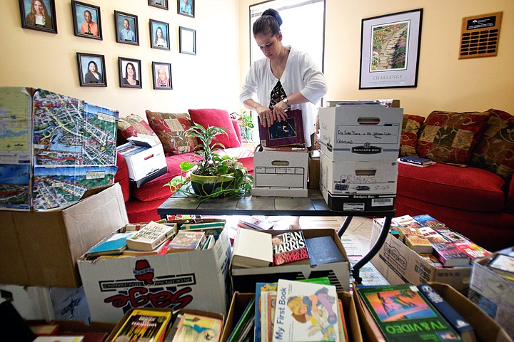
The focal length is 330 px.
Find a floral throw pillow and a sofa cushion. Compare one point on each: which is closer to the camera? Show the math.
Floral throw pillow: at (451, 135), depth: about 253.4 cm
Sofa cushion: at (452, 187), depth: about 213.8 cm
Compare the depths: 213.8 < 253.4
Closer to the camera: sofa cushion
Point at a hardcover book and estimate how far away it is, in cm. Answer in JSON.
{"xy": [150, 236], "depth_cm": 117.4}
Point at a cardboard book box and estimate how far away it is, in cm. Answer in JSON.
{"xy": [159, 281], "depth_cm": 113.6}
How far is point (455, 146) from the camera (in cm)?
248.7
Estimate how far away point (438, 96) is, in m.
2.922
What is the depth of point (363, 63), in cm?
328.3
